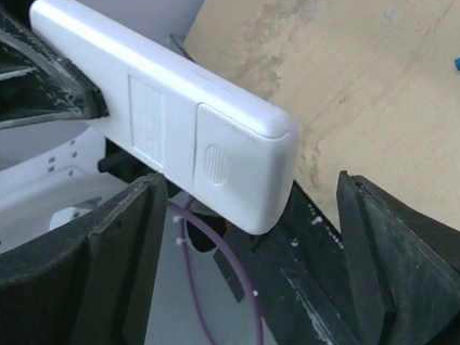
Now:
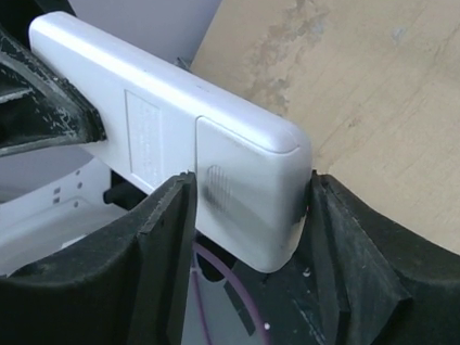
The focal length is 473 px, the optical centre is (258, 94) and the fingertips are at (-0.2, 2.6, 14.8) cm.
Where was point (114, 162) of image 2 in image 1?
[116, 136]
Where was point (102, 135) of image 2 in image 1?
[105, 112]
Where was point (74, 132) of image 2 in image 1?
[79, 110]
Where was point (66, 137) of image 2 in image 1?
[71, 113]
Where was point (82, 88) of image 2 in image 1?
[85, 68]
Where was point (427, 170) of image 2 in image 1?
[414, 145]
